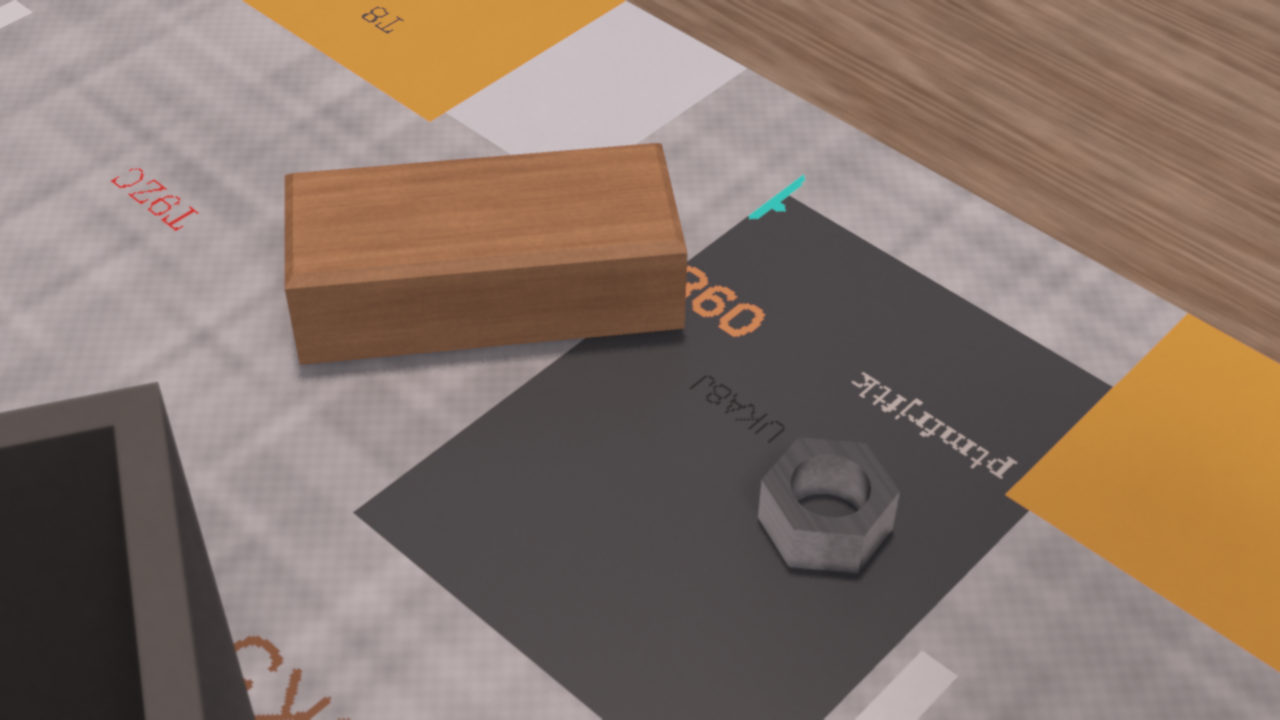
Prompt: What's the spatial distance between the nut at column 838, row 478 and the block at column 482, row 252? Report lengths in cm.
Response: 6.0

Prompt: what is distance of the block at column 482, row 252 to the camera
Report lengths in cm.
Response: 24.5

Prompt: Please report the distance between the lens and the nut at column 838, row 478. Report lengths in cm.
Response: 23.6

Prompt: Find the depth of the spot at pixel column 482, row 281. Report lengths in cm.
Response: 24.5

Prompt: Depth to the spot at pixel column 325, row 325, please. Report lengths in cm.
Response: 24.7

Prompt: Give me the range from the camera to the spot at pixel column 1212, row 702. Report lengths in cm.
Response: 21.6

